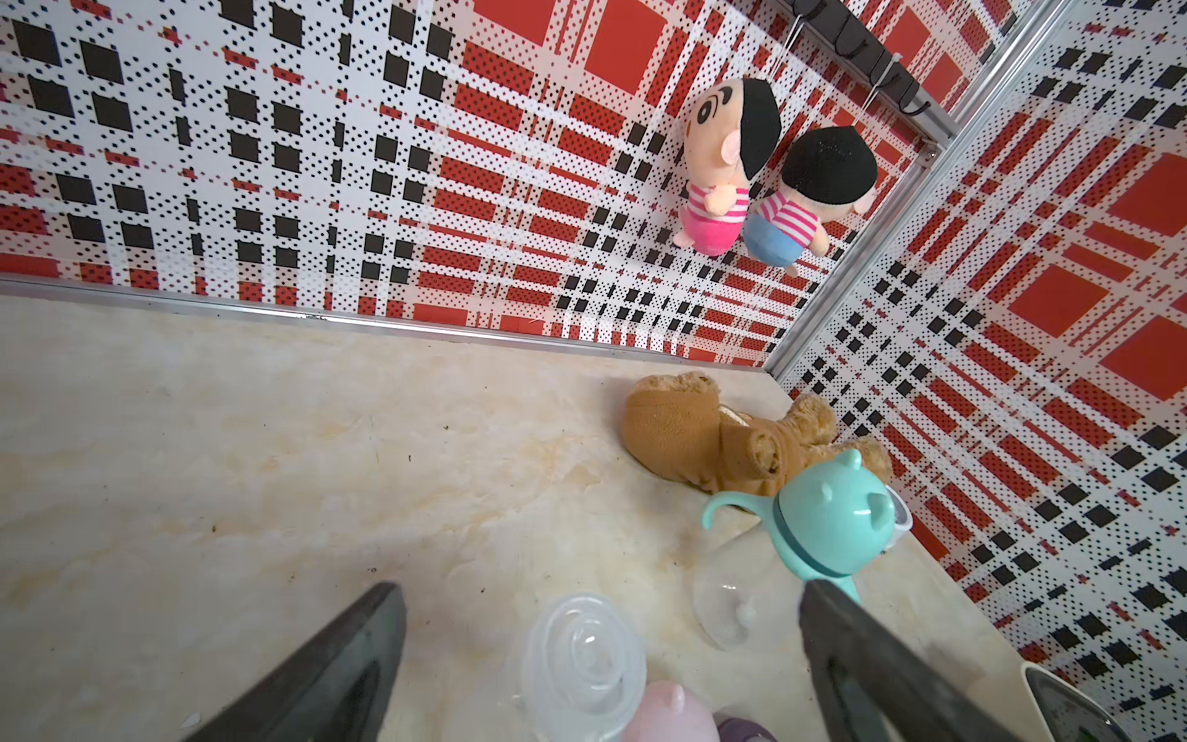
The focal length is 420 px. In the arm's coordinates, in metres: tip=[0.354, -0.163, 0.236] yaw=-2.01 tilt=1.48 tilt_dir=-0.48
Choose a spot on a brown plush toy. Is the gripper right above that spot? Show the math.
Brown plush toy: at (702, 444)
Going straight down, the gripper lands: below the picture
Offset right in the picture ≈ 0.180 m
Offset up in the picture ≈ 0.278 m
Picture right, in the arm's axes = (cos(yaw), sin(yaw)) = (cos(-2.01), sin(-2.01)) = (-0.425, -0.905)
Picture up, in the arm's axes = (-sin(yaw), cos(yaw)) = (0.905, -0.425)
Move = offset right * picture right + offset up * picture up = 0.180 * (-0.425, -0.905) + 0.278 * (0.905, -0.425) = (0.175, -0.281) m
Goal = tip + move = (0.354, -0.163) + (0.175, -0.281) = (0.529, -0.444) m
Distance to move = sqrt(0.175^2 + (-0.281)^2) = 0.331 m
Lined up (within 0.02 m)? 0.331 >= 0.02, so no
